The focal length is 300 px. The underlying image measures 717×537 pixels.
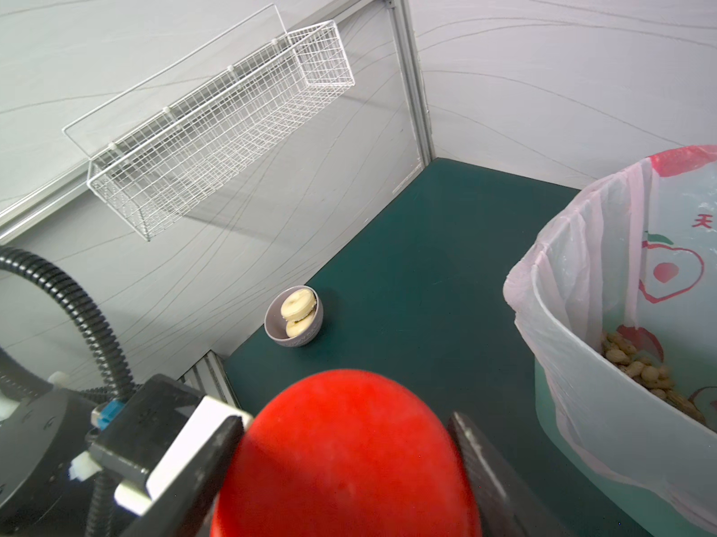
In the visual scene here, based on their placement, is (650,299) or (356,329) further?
(356,329)

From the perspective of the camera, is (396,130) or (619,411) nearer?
(619,411)

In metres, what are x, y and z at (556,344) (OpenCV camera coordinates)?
(0.137, 0.049, 0.219)

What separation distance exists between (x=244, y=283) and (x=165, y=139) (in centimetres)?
30.2

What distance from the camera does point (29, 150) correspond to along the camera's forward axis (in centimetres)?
38.0

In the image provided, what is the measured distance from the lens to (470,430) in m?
0.088

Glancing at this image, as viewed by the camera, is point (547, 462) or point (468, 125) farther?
point (468, 125)

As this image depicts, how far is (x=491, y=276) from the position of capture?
21.96 inches

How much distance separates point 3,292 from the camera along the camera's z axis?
0.414 metres

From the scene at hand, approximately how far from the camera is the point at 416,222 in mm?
713

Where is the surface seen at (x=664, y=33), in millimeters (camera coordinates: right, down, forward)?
(398, -287, 409)

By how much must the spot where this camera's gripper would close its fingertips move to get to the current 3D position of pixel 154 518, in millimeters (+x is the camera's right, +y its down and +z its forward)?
(-34, -4, -40)

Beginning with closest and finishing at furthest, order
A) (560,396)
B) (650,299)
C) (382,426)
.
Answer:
(382,426)
(560,396)
(650,299)

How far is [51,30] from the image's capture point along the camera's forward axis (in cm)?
35.9

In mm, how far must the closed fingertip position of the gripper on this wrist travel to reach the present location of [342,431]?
10

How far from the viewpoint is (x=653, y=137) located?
489 millimetres

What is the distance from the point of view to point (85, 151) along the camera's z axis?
41.6 centimetres

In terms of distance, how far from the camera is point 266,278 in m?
0.692

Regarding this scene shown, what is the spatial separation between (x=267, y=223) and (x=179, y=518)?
2.046 ft

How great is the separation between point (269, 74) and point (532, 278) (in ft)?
1.755

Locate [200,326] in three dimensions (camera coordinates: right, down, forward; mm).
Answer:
(-339, 116, 630)

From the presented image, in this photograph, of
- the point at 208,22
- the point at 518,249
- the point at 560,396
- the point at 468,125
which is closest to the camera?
the point at 560,396

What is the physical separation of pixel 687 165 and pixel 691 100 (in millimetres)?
296

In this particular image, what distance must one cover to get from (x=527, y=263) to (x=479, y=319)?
26.8 centimetres

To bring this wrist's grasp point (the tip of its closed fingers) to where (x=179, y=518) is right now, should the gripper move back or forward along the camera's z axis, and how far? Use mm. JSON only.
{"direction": "back", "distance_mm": 38}

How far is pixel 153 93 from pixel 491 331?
0.634 metres

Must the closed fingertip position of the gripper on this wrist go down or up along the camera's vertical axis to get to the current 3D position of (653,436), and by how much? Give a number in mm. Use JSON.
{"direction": "down", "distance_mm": 39}
